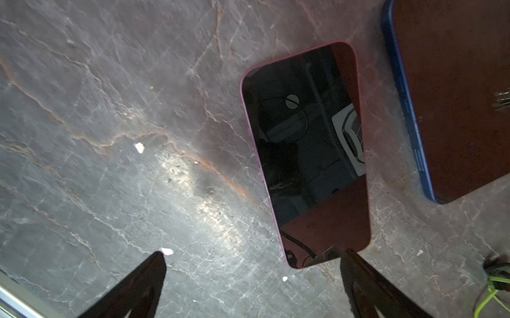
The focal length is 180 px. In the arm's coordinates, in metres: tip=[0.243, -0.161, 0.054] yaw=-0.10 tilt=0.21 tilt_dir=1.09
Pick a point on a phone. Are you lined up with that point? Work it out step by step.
Phone: pixel (300, 92)
Going straight down, the gripper lands at: (248, 211)
Offset right in the image: about 0.032 m
Offset up in the image: about 0.082 m
Image right, in the arm's axes = (cos(yaw), sin(yaw)) = (cos(-0.10), sin(-0.10)) = (0.995, -0.100)
Image up, in the arm's axes = (-sin(yaw), cos(yaw)) = (0.100, 0.995)
Move = offset right * image right + offset up * image up = 0.032 * (0.995, -0.100) + 0.082 * (0.100, 0.995) = (0.040, 0.078) m
Goal = tip + move = (0.243, -0.161) + (0.040, 0.078) = (0.283, -0.083) m
Distance to move = sqrt(0.040^2 + 0.078^2) = 0.088 m
Lined up (within 0.02 m)? 0.088 >= 0.02, so no
